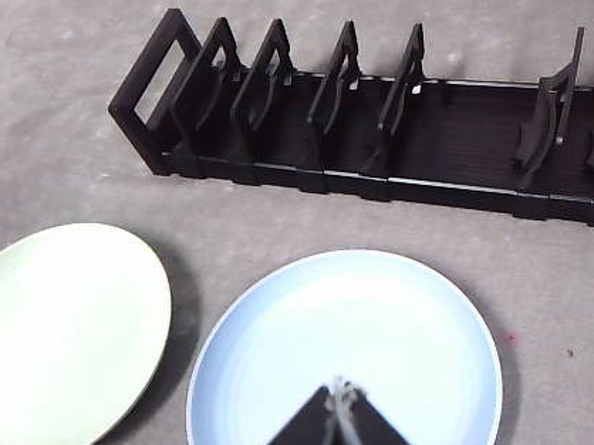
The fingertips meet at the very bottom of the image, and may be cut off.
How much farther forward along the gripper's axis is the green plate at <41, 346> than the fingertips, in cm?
roughly 33.8 centimeters
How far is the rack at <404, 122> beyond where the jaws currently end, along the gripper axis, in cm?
roughly 42.9 centimeters
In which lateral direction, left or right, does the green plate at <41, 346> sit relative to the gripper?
left
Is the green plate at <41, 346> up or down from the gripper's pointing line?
down
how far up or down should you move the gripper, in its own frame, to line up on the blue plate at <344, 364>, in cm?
down by 14.1 centimeters
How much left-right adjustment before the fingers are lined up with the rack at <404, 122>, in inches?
right by 1.9 inches
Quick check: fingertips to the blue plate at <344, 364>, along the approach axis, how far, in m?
roughly 0.280 meters
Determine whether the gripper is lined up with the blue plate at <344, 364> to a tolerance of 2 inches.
no
